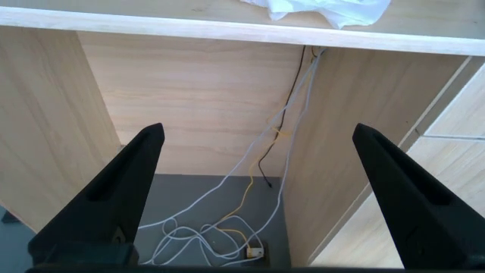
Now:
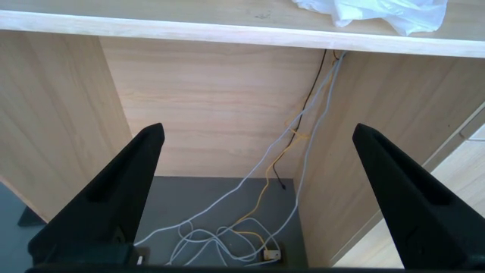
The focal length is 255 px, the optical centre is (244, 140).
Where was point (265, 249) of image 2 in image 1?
[248, 246]
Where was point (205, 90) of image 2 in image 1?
[187, 87]
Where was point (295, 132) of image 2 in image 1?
[277, 130]
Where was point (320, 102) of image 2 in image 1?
[302, 100]
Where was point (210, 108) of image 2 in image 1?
[192, 106]
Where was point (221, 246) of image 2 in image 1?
[204, 243]
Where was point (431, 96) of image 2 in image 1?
[394, 93]
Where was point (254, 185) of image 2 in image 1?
[238, 183]
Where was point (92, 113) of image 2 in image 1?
[70, 109]
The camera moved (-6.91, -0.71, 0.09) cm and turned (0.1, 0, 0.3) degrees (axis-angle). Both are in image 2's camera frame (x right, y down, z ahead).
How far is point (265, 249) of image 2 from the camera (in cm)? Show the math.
Match in image 1: (248, 246)
Lens distortion: small
Corrected for the turn = (248, 246) rotated by (-0.1, 0, -0.3) degrees = (249, 246)
Disparity in x = 249 - 265 = -16 px
Pixels from centre = 249 - 244 = 5 px
Depth = (focal length * move right - pixels from centre * move ahead) / disparity = (255 * (-6.91) - 5 * 0.09) / (-16) = (-1762.05 - 0.45) / (-16) = -1762.5 / (-16) = 110.2 cm
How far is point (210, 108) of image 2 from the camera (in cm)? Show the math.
Match in image 1: (192, 106)
Lens distortion: small
Corrected for the turn = (192, 106) rotated by (-0.1, 0, -0.3) degrees = (192, 107)
Disparity in x = 192 - 210 = -18 px
Pixels from centre = 192 - 244 = -52 px
Depth = (focal length * move right - pixels from centre * move ahead) / disparity = (255 * (-6.91) - (-52) * 0.09) / (-18) = (-1762.05 - (-4.68)) / (-18) = -1757.37 / (-18) = 97.6 cm
